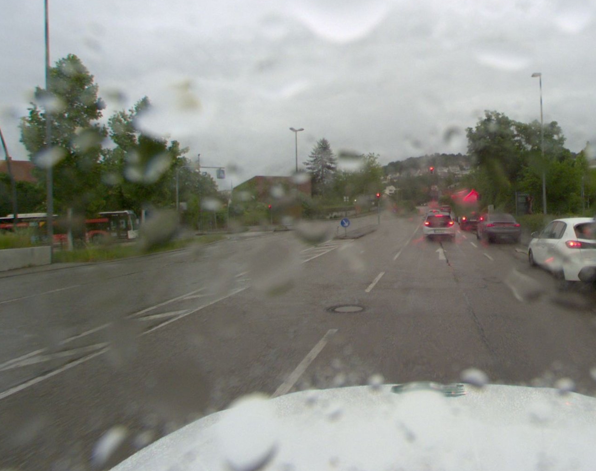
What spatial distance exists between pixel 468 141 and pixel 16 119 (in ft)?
101

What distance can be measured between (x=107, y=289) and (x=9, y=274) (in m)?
6.46

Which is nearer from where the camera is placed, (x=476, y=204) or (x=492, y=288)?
(x=492, y=288)

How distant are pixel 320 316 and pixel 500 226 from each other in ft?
52.4

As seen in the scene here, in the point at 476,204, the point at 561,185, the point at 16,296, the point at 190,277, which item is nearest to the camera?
the point at 16,296

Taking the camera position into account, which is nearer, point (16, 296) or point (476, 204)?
point (16, 296)

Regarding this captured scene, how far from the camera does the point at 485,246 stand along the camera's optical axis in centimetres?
1913

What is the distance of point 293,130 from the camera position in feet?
157

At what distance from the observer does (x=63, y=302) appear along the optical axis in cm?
1005

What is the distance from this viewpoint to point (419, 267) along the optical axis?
1238 centimetres

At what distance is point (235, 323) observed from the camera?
6.93 metres

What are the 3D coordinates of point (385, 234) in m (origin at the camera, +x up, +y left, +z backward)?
(0.05, -6.21, -30.57)

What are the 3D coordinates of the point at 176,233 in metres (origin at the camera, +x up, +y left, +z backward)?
(0.31, 9.54, -42.83)

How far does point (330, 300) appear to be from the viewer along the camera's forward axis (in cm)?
833

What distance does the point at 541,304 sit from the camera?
668cm

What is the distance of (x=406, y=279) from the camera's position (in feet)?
34.3

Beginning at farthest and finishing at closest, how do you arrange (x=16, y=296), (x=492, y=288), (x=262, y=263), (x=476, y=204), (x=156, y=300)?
(x=476, y=204) → (x=262, y=263) → (x=16, y=296) → (x=156, y=300) → (x=492, y=288)

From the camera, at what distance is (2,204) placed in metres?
58.5

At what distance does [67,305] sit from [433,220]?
17.2 m

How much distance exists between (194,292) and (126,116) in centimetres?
2047

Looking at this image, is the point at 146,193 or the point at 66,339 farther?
the point at 146,193

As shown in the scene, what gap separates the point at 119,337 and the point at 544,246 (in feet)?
26.3

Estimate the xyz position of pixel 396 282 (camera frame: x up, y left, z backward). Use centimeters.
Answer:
(-105, -226, -990)
